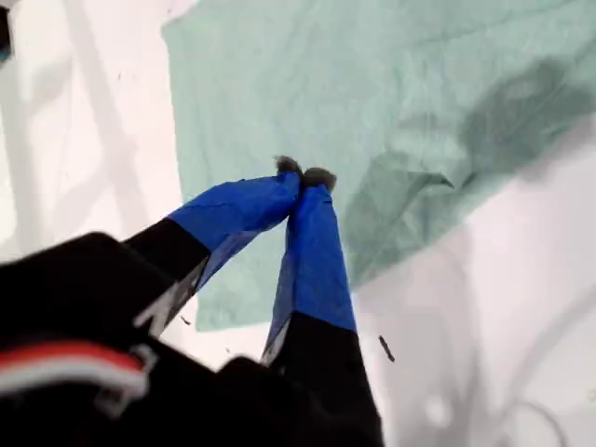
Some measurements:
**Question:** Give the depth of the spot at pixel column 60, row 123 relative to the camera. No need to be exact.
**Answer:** 54 centimetres

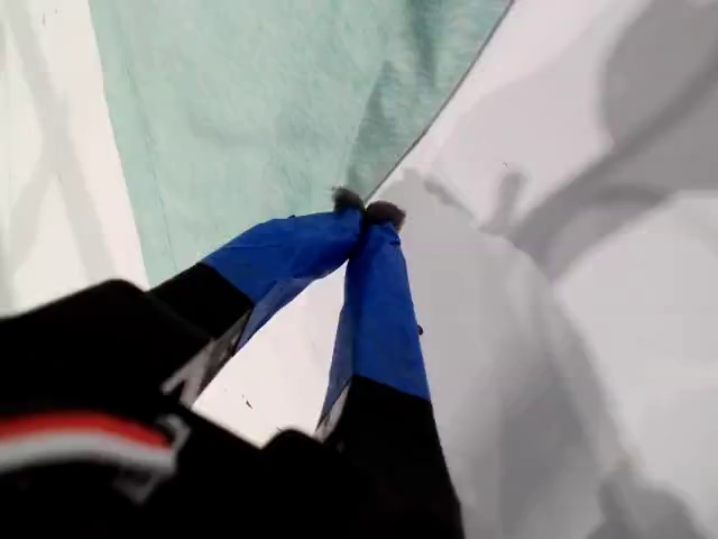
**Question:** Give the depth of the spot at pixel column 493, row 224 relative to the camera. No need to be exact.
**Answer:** 19 centimetres

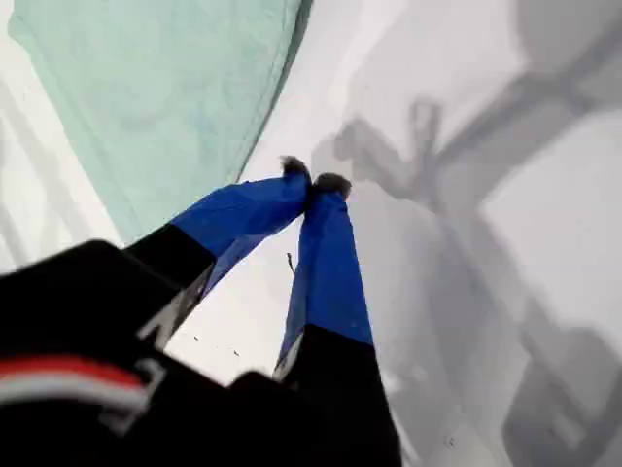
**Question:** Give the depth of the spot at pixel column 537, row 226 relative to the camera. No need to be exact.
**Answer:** 16 centimetres

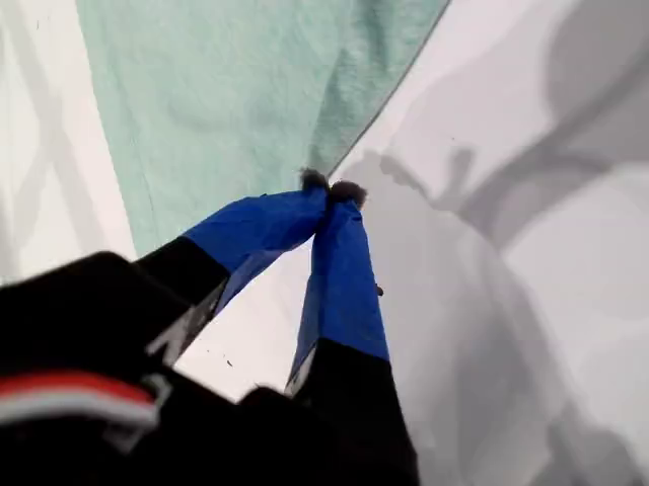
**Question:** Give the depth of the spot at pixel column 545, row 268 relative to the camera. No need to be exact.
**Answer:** 17 centimetres

